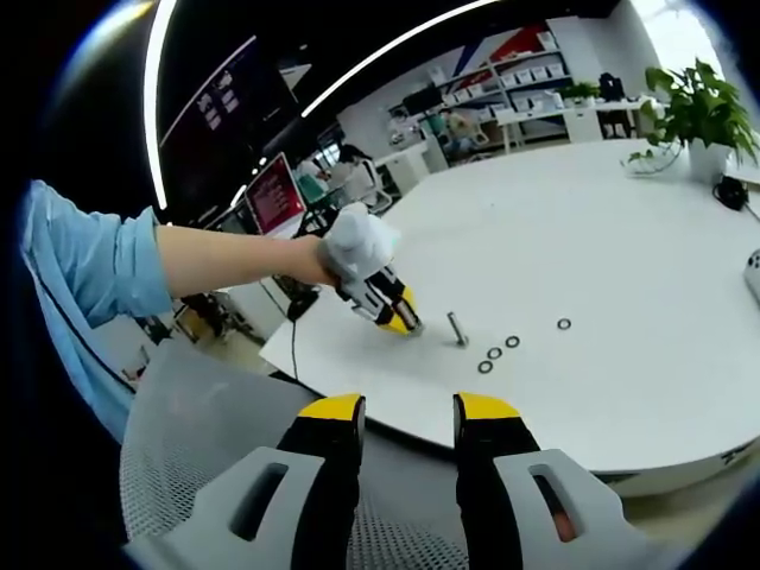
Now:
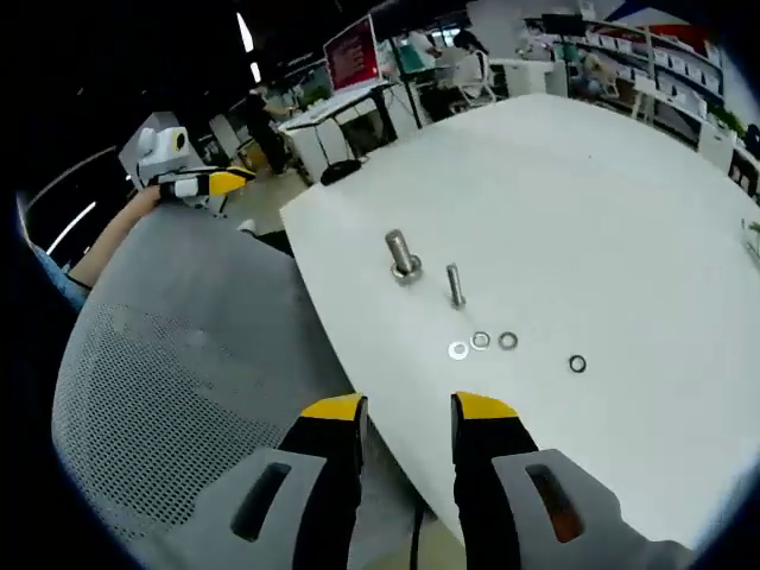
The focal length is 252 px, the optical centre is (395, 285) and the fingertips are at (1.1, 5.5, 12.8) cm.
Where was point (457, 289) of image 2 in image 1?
[460, 330]
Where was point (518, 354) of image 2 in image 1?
[523, 347]
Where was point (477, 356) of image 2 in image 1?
[499, 363]
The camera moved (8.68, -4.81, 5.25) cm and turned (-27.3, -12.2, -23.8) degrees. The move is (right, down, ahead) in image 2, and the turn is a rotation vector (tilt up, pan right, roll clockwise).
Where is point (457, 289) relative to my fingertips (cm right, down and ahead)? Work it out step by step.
In image 1: (460, 330)
Lens distortion: small
Without the rotation = (460, 330) rotated by (27.3, 12.2, 23.8) degrees = (521, 246)
Disparity in x = 521 - 457 = 64 px
Pixels from centre = 521 - 395 = 126 px
Depth = (focal length * move right - pixels from centre * move ahead) / disparity = (252 * 8.68 - 126 * 5.25) / 64 = (2187.36 - 661.5) / 64 = 1525.86 / 64 = 23.8 cm
Right of the camera = (x - centre x) * depth / focal length = (457 - 395) * 23.8 / 252 = 5.9 cm
Down from the camera = (y - centre y) * depth / focal length = (289 - 285) * 23.8 / 252 = 0.4 cm
Offset = (right, down, depth) - fingertips = (5.9, 0.4, 23.8) - (1.1, 5.5, 12.8) = (4.8, -5.1, 11.0) cm
Is that point where the fingertips would close? no
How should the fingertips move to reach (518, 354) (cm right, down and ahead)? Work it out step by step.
In image 1: (523, 347)
Lens distortion: too large to triangulate
Depth: about 21.7 cm
Right of the camera: about 11.9 cm
Down from the camera: about 6.7 cm
Offset = (right, down, depth) - fingertips = (11.9, 6.7, 21.7) - (1.1, 5.5, 12.8) = (10.8, 1.2, 8.9) cm
Is that point where the fingertips would close? no
